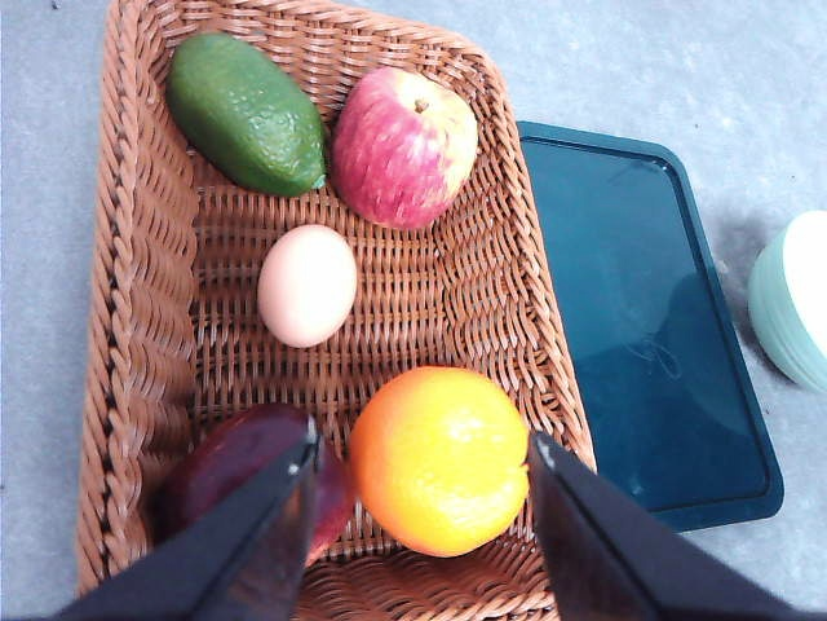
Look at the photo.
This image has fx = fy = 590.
What's the grasp width for the red apple at pixel (403, 155)?
A. 7 centimeters B. 12 centimeters C. 42 centimeters D. 23 centimeters
A
Please tell me whether the basket at pixel (458, 294) or the avocado at pixel (237, 106) is farther from the camera.
A. the avocado B. the basket
B
The avocado at pixel (237, 106) — how wide is it in reality?
A. 1 centimeter B. 5 centimeters C. 2 centimeters
B
Looking at the picture, what's the actual width of the egg at pixel (308, 271)?
A. 2 centimeters B. 4 centimeters
B
how far away is the red apple at pixel (403, 155) from the camera in this shot
A. 27 centimeters B. 14 centimeters
A
Estimate the distance between the camera and the egg at pixel (308, 271).
A. 26 centimeters B. 5 centimeters C. 15 centimeters D. 8 centimeters
A
